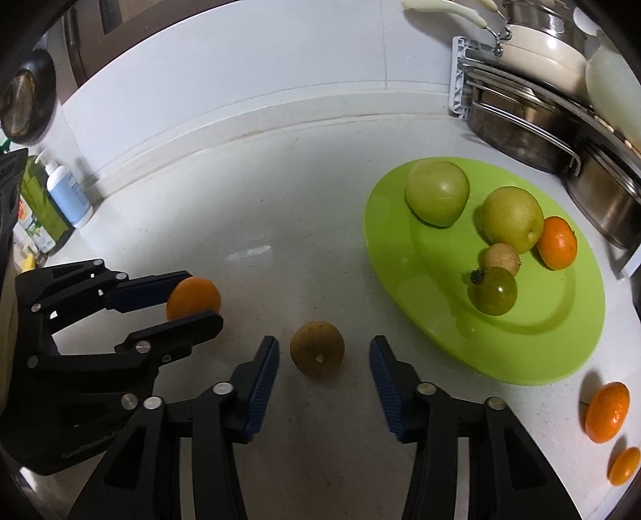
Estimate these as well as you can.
> Tell me the distance from the viewpoint to the small orange at x=194, y=295. A rough figure will do.
Close to 12 cm.
> Estimate the real-world distance between the small orange at x=194, y=295 and the brown round fruit at x=317, y=347. A rough figure will do.
Somewhere around 7 cm.
> i wonder if the brown round fruit at x=317, y=347 is wider than 1 cm
True or false?
true
> What distance is the lime green plate from the camera at? A rough figure will do.
Approximately 11 cm.
